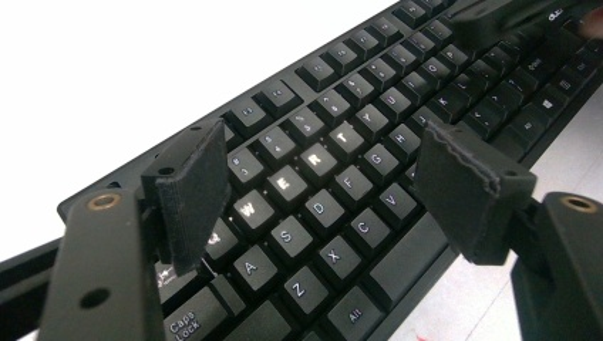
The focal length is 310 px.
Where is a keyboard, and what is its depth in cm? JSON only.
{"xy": [329, 255], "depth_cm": 12.5}
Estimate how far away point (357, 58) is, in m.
0.175
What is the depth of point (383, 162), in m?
0.146
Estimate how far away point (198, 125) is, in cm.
10.0
